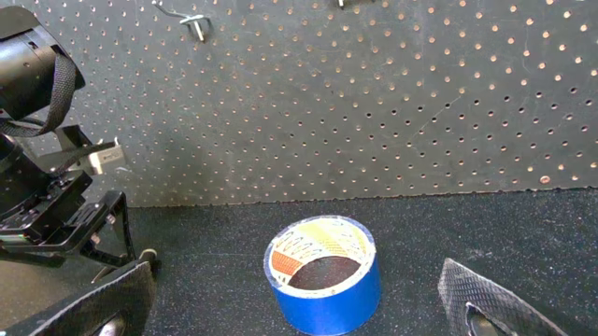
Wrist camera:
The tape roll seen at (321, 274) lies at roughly 29 cm from the camera.
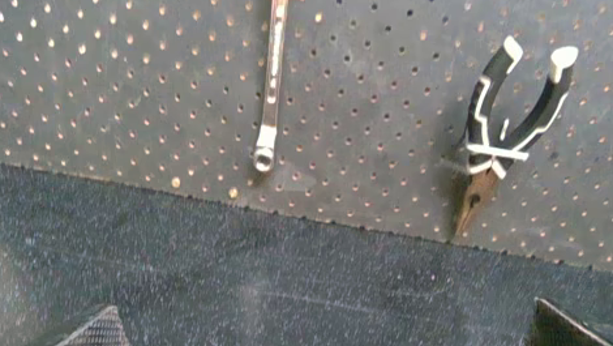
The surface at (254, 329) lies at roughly 27 cm from the camera.
